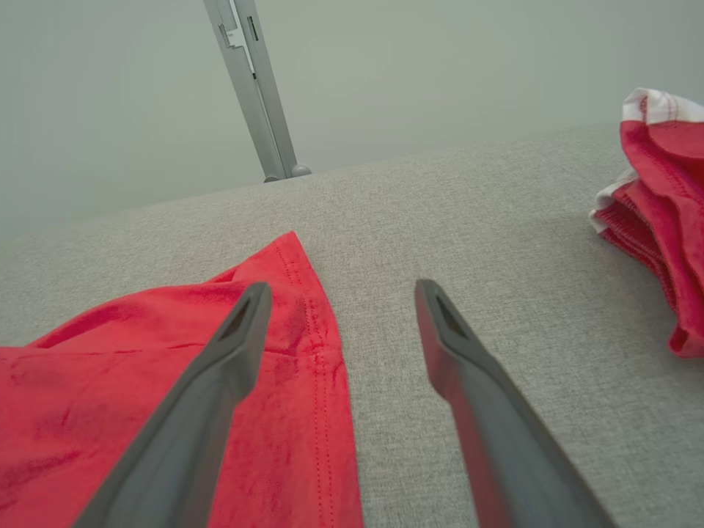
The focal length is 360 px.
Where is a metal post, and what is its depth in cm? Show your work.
Location: (248, 89)
Endpoints: (236, 93), (275, 81)
Apparent size = √((275 − 236)² + (93 − 81)²) = 41 px
Physical size ≈ 7.3 cm
Depth = focal length × physical size / apparent size = 360 × 7.3 / 41 = 64.1 cm
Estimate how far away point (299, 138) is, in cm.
70.0
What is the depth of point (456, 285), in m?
0.229
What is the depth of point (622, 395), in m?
0.162
